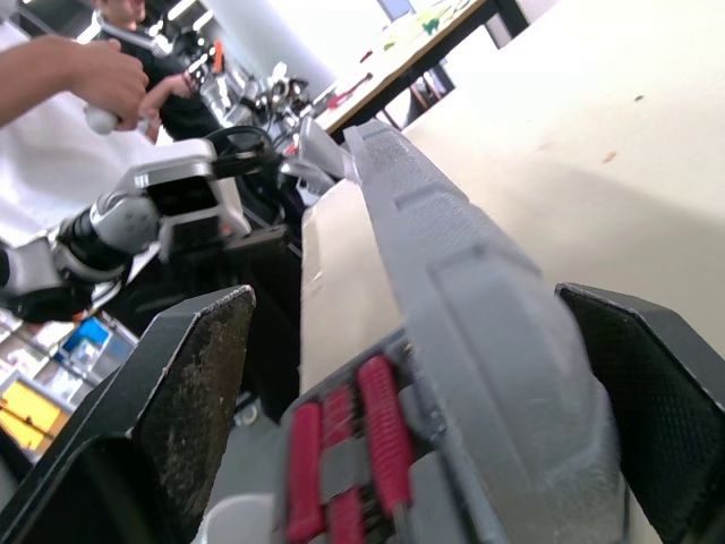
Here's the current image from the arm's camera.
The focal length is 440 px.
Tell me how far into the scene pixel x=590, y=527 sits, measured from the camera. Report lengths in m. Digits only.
0.067
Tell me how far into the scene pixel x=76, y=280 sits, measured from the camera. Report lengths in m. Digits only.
0.386
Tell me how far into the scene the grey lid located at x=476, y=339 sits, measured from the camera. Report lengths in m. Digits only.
0.066
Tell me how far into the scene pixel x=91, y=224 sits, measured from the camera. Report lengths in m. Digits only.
0.350
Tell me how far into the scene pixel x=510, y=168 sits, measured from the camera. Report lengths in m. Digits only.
0.375
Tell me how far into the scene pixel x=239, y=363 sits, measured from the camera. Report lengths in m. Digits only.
0.089
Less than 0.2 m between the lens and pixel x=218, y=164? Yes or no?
no
